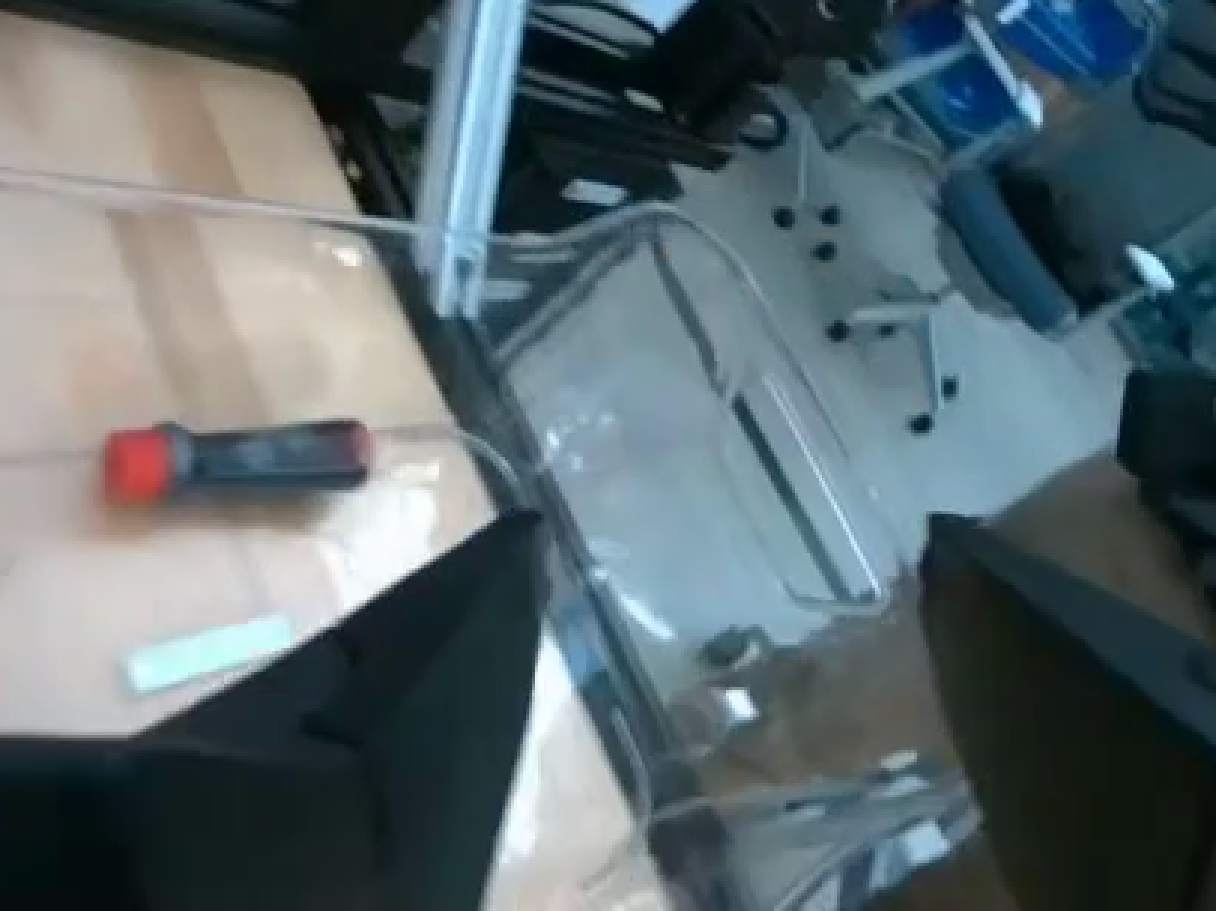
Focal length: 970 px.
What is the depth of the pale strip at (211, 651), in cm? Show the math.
Physical size ≈ 4.1 cm
Edges: (122, 678), (291, 628)
Size in the image = √((291 - 122)² + (678 - 628)²) = 176 px
Distance = focal length × physical size / size in the image = 970 × 4.1 / 176 = 22.6 cm
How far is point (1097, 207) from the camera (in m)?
2.783
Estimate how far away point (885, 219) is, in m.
3.537
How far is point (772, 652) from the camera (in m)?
0.386
